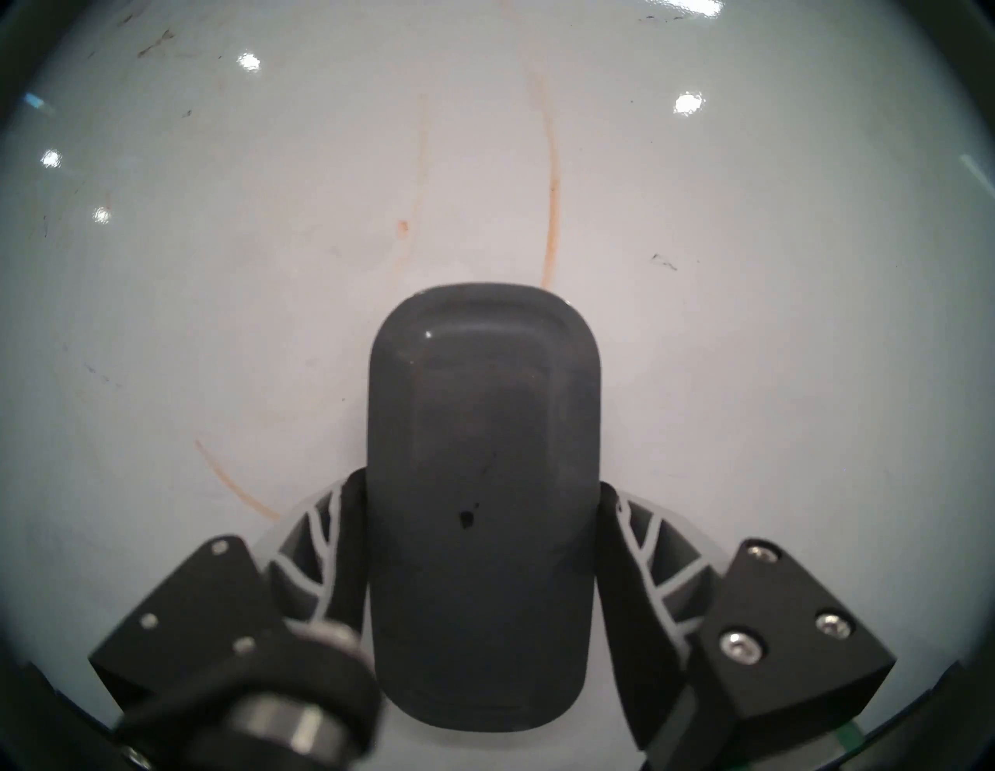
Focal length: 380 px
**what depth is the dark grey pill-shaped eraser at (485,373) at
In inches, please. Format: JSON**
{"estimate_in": 3.5}

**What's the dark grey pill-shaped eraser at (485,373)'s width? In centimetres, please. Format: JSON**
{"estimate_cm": 5.8}

